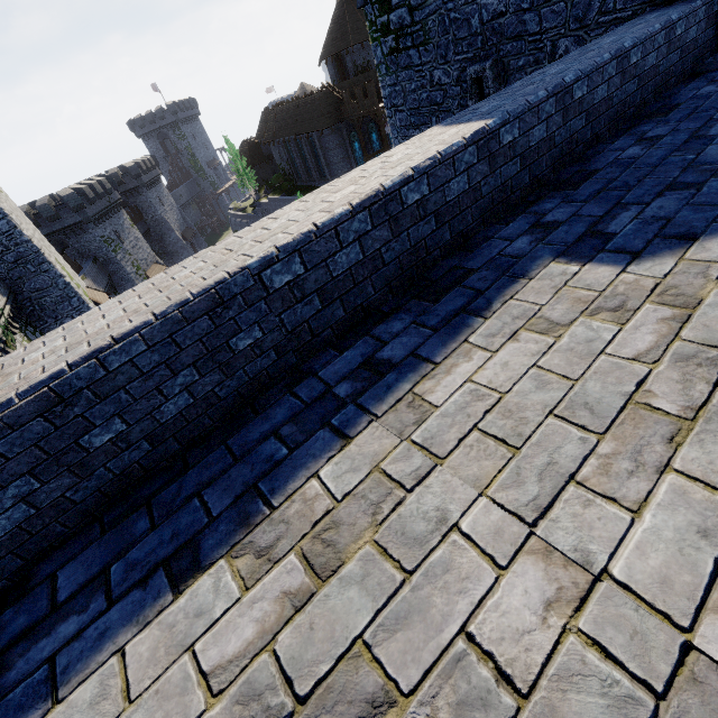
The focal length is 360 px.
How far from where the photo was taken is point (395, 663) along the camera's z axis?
146 cm

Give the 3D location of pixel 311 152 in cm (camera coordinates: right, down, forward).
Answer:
(-588, -2553, 4428)

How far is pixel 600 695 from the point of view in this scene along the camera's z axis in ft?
4.00

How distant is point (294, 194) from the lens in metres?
47.3

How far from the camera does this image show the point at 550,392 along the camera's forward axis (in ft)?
7.23

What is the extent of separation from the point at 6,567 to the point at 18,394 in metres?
1.18

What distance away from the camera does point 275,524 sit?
2.11m

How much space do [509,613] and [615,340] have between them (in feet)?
5.97

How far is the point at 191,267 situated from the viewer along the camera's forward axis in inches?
116

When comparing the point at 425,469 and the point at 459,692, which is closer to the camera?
the point at 459,692

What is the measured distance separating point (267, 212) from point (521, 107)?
5568cm

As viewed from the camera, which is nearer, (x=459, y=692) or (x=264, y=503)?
(x=459, y=692)

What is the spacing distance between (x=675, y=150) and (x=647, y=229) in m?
2.03

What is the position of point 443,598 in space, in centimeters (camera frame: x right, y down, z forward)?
(37, 105, 157)

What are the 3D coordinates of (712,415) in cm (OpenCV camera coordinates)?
(179, 29, 181)

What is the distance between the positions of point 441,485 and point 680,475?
3.58 ft

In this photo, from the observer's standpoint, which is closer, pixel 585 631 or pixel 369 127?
pixel 585 631

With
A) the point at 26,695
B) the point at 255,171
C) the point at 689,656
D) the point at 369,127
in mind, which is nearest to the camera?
the point at 689,656

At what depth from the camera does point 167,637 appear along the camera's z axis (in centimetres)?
180

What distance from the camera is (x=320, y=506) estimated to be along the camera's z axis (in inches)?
82.9

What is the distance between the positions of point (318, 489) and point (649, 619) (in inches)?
62.6

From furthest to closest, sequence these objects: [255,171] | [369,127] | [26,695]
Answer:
[255,171], [369,127], [26,695]

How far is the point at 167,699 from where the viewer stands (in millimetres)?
1587
